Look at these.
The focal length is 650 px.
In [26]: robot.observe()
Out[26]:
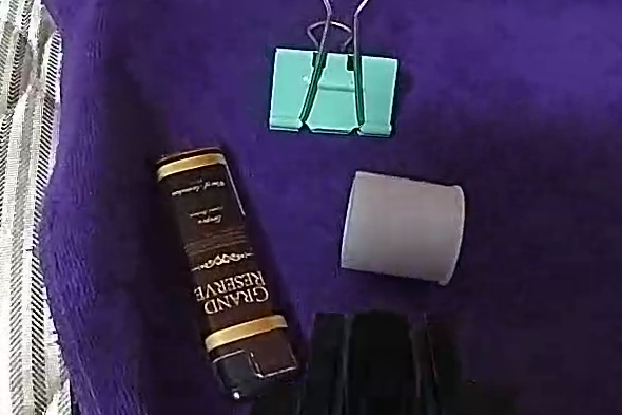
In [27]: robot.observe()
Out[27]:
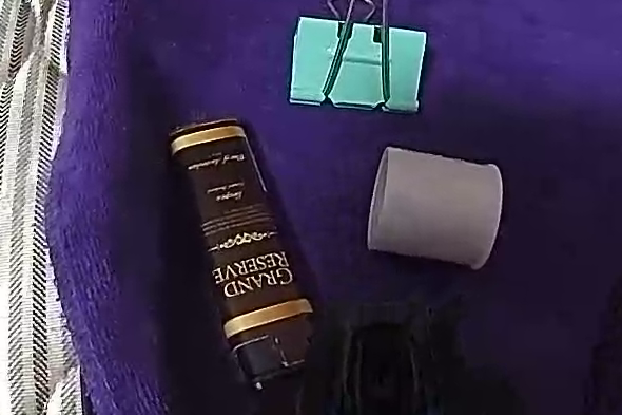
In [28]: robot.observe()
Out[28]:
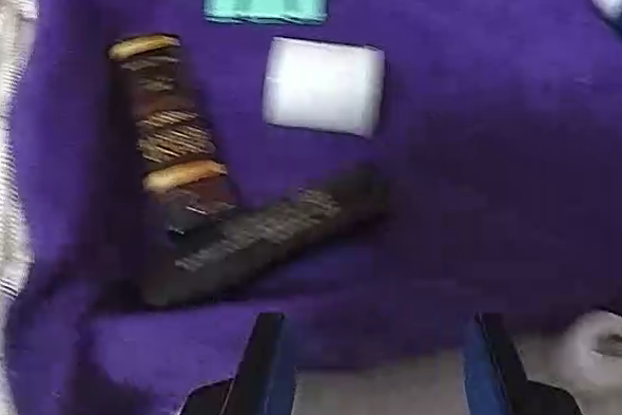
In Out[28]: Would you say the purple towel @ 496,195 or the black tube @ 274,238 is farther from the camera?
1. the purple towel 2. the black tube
1

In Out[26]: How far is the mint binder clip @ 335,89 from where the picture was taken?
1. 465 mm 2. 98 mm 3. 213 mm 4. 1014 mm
3

